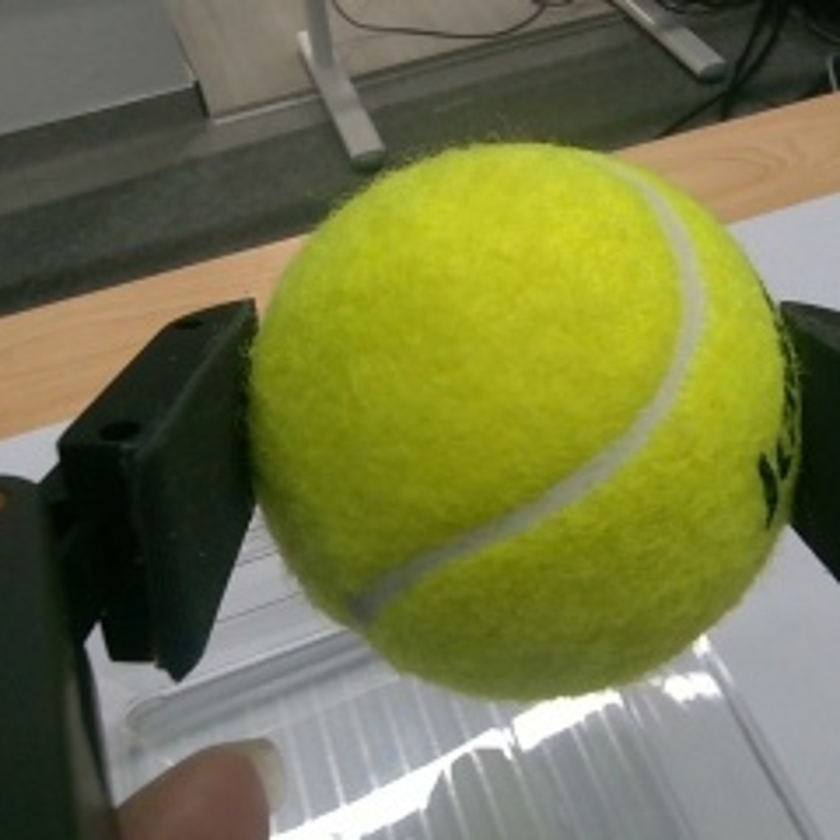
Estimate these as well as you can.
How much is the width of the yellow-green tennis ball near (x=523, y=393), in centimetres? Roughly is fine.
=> 7 cm
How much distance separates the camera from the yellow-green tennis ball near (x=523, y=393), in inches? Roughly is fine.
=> 3 in
